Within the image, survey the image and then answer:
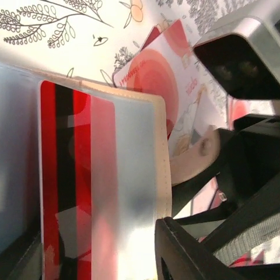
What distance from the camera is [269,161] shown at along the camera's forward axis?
14.3cm

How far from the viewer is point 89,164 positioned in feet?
0.35

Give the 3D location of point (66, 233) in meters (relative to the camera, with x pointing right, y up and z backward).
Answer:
(-0.029, -0.037, -0.096)

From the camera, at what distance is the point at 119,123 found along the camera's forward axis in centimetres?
12.6

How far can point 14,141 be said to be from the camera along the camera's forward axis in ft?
0.28

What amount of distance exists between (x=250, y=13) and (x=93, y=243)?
12.0cm

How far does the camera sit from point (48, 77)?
0.10m

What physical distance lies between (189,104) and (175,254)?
0.435 ft

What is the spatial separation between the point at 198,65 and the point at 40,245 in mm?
175

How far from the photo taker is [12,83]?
84 millimetres

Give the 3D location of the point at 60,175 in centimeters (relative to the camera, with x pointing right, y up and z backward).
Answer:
(-3.0, -1.4, -9.3)

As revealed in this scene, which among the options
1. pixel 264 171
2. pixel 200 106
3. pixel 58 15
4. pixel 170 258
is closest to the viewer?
pixel 170 258

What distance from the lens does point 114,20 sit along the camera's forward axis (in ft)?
0.42

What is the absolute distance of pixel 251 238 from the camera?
102 mm

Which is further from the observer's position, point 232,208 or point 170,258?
point 232,208

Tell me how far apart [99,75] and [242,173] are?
0.10m

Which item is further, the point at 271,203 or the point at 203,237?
the point at 203,237
